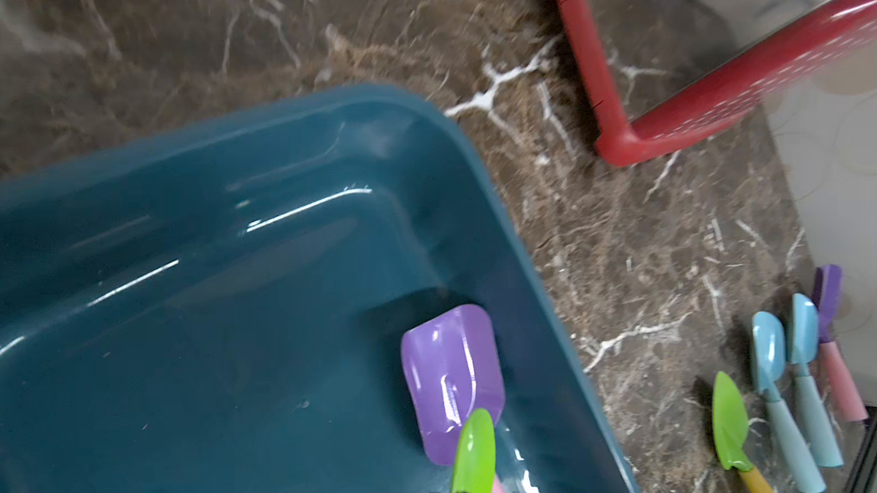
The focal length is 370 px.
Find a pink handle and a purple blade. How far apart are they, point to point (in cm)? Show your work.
Pink handle: pixel (844, 390), depth ≈ 51.2 cm
Purple blade: pixel (829, 275), depth ≈ 51.7 cm
Gap across the image ≈ 15.0 cm
Depth gap = 51.7 - 51.2 = 0.5 cm
Distance = sqrt(gap across the image^2 + depth gap^2) = sqrt(15.0^2 + 0.5^2) = 15.0 cm
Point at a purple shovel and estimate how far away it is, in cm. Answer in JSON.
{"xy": [452, 371], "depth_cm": 23.1}
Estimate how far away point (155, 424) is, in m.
0.172
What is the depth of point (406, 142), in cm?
19.6
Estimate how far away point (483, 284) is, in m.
0.225
